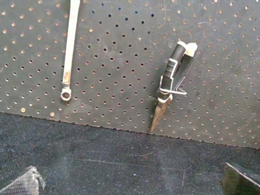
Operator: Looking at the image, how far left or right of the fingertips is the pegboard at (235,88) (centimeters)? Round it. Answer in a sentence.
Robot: The side-to-side move that centers the gripper on the pegboard at (235,88) is 18 cm right.
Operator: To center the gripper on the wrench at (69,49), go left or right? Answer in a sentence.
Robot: In this image, the wrench at (69,49) sits on the gripper's left.
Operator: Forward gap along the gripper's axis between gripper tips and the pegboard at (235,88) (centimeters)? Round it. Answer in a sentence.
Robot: The fingertips would draw even with the pegboard at (235,88) after a forward move of 27 cm.
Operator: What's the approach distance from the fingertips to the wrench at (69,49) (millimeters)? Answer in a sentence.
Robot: In the pointing direction, the distance still to close between the jaws and the wrench at (69,49) is 243 mm.
